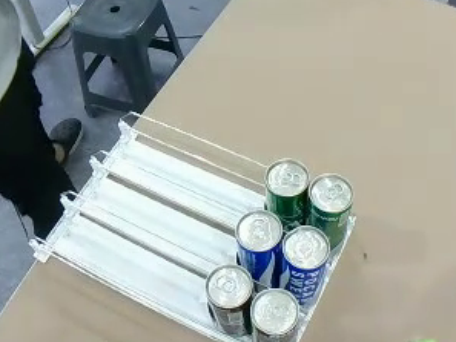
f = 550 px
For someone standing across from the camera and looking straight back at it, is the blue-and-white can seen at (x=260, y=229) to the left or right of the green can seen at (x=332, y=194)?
right
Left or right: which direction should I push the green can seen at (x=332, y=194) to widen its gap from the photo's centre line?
right
